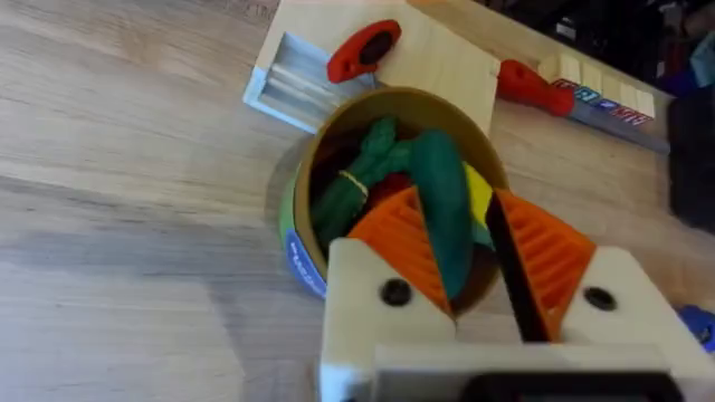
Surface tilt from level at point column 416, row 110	82°
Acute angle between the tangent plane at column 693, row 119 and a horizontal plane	83°
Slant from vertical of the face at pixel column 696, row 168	5°
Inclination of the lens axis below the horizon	59°
